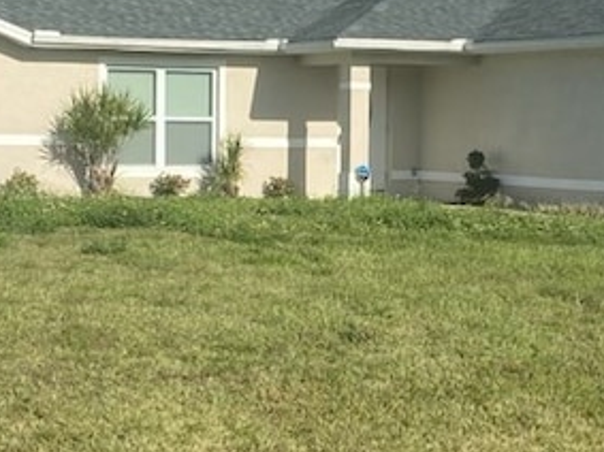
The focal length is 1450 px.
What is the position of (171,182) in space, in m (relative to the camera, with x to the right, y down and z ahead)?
(-1.91, -0.64, 21.30)

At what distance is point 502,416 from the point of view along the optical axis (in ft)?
22.6

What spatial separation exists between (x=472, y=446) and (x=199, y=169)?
1560 centimetres

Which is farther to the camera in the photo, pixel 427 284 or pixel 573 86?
pixel 573 86

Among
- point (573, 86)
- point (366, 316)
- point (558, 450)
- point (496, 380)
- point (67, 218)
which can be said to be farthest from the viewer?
point (573, 86)

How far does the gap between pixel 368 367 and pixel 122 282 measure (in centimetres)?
302

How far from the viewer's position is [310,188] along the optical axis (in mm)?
22314

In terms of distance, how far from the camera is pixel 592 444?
21.2ft

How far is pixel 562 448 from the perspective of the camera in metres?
6.39

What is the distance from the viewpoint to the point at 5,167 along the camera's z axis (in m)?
20.5

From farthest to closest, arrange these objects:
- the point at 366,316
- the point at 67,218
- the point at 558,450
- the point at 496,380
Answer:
1. the point at 67,218
2. the point at 366,316
3. the point at 496,380
4. the point at 558,450

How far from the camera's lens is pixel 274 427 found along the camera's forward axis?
6.65m

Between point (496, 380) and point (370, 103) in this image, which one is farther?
point (370, 103)

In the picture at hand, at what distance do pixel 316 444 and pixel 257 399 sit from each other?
782 millimetres

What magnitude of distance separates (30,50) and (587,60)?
308 inches

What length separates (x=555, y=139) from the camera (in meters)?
20.3

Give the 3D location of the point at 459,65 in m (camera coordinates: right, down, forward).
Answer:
(2.44, -2.49, 22.24)

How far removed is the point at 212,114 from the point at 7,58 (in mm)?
3232

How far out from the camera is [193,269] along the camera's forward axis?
432 inches

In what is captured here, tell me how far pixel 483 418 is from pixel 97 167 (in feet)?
48.0

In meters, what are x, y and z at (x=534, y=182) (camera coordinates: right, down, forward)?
(3.35, -0.63, 20.72)

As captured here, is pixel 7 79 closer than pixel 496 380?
No

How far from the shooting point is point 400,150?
23468 millimetres
